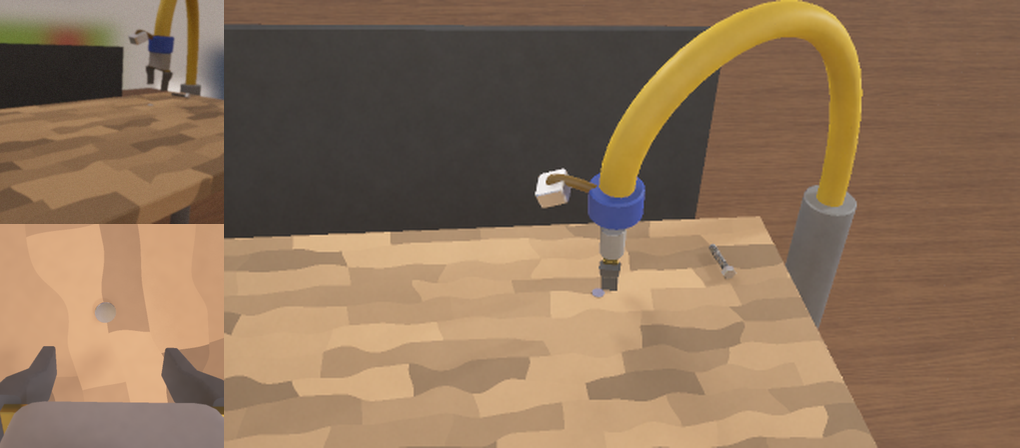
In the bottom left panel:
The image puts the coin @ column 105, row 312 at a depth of 192 mm.
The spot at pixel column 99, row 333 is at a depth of 201 mm.
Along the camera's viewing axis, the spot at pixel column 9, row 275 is 168 mm out.
